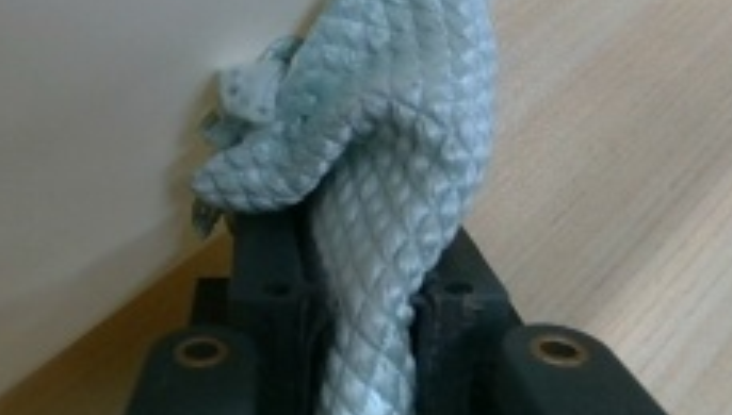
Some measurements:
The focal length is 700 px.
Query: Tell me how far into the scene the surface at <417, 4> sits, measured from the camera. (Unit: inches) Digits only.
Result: 3.4
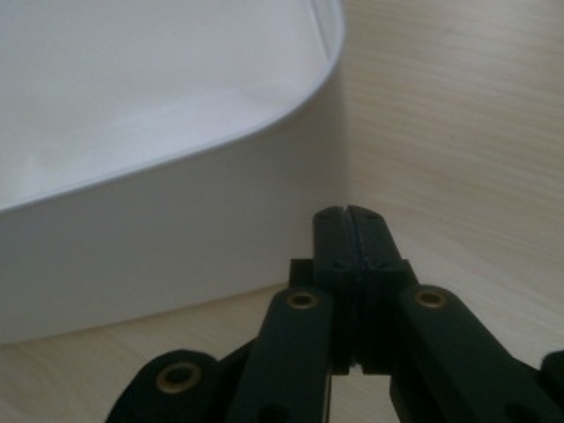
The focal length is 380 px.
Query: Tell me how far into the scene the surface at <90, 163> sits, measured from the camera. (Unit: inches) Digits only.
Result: 12.2
